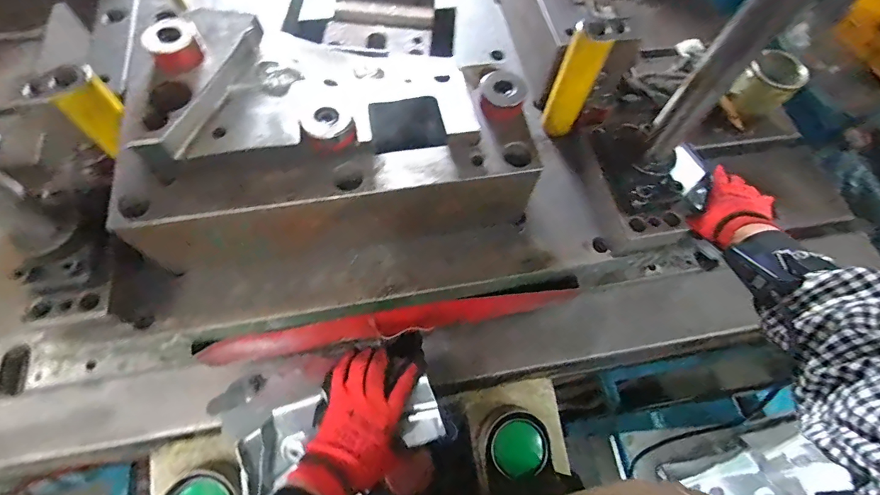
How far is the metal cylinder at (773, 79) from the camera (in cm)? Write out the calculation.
Edges: (737, 114), (795, 56)
Real span ~ 13.7 cm
Span in pixels = sqrt((795 - 737)**2 + (114 - 56)**2) = 82 px
Focal length ~ 420 px
Distance from the camera = focal length * real span / span in pixels = 420 * 13.7 / 82 = 70.2 cm
